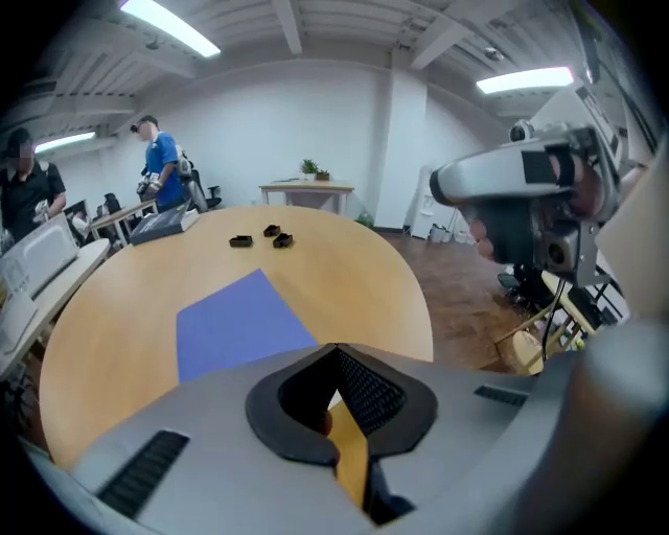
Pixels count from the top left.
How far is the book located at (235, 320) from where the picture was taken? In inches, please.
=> 7.4
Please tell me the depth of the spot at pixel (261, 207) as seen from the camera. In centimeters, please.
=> 69.0
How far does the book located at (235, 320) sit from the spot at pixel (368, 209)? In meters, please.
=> 2.779
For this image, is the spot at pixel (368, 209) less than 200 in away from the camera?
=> yes
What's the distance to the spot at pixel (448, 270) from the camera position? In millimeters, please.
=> 1802
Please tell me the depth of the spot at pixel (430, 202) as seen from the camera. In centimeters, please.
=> 229.5
